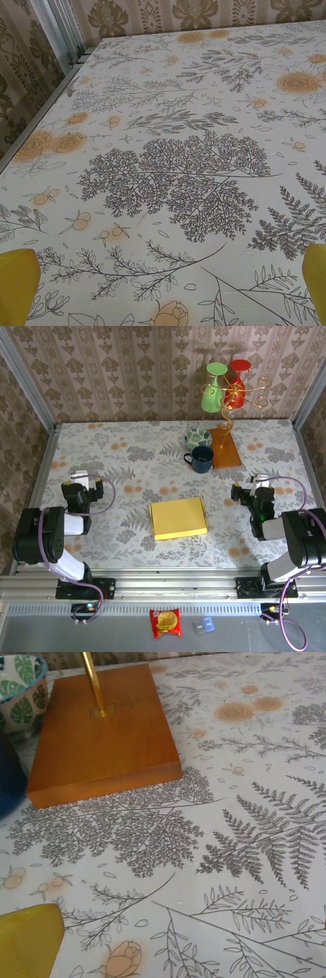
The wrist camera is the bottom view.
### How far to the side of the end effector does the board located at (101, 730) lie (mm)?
83 mm to the left.

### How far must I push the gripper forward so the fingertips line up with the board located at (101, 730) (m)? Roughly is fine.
0.19 m.

